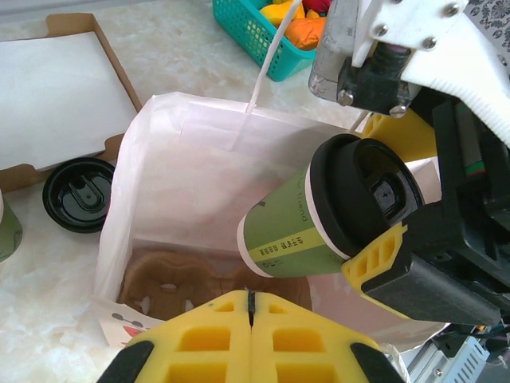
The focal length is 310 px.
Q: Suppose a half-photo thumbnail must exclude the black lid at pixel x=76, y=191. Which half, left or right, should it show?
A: right
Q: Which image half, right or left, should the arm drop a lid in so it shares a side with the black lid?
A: left
